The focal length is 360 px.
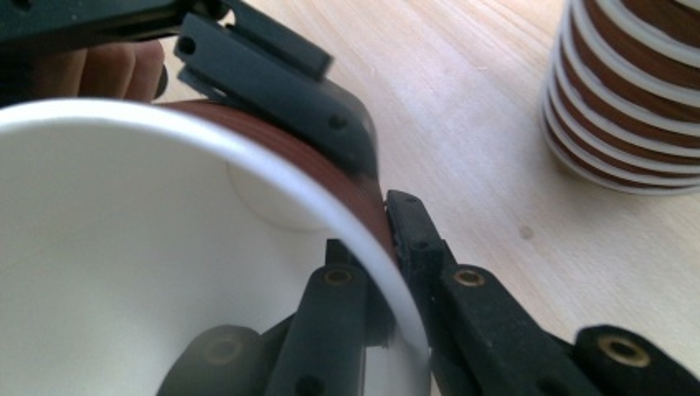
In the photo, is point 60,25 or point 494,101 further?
point 494,101

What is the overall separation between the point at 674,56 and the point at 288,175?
9.7cm

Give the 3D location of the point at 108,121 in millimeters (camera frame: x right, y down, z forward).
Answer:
(-43, -14, 64)

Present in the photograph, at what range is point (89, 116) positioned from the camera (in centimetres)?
6.4

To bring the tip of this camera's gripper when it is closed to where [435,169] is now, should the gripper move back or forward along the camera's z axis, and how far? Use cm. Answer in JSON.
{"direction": "forward", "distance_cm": 7.6}

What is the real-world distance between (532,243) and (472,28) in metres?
0.124

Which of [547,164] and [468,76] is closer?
[547,164]

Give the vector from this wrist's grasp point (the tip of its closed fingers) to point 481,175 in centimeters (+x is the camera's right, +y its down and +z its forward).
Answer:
(5.7, -2.0, 6.7)

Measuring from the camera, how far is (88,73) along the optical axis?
0.123 m

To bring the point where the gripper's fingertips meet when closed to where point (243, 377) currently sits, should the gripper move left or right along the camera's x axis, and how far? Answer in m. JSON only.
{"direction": "left", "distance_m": 0.024}

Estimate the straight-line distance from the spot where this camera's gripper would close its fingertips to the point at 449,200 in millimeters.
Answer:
81

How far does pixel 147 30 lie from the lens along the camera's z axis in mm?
99

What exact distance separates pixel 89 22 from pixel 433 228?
0.326 feet

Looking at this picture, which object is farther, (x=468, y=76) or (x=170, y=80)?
(x=170, y=80)

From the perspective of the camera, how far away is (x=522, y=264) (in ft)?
0.532

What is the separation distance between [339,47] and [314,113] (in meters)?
0.154

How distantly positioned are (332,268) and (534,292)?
0.399 feet

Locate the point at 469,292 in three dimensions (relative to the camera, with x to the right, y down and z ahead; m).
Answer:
(0.023, 0.018, 0.067)

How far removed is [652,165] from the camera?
0.420 ft

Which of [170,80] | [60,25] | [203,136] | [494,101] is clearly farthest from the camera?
[170,80]

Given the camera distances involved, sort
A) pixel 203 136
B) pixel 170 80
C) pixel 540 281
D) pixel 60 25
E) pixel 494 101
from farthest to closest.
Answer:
pixel 170 80, pixel 494 101, pixel 540 281, pixel 60 25, pixel 203 136

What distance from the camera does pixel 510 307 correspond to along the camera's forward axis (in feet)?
0.207

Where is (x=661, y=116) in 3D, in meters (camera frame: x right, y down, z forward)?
(0.093, -0.025, 0.106)

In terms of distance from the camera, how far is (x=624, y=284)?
14.7 centimetres

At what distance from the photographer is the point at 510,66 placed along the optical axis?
0.189m

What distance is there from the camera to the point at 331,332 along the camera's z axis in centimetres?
5.7

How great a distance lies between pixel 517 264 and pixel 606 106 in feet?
0.248
